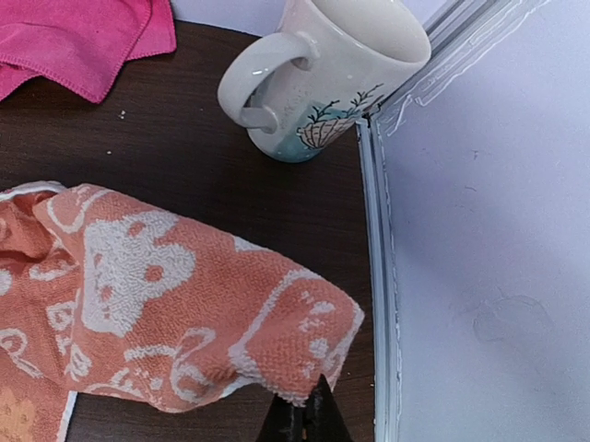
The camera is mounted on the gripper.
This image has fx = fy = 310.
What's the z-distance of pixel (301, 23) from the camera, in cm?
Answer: 14 centimetres
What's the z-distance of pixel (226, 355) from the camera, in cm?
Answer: 9 centimetres
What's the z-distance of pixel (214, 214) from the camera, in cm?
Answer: 22 centimetres
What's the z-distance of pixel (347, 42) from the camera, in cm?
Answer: 13 centimetres
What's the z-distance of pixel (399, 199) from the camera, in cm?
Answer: 34 centimetres
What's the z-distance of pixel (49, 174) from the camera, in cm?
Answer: 18 centimetres
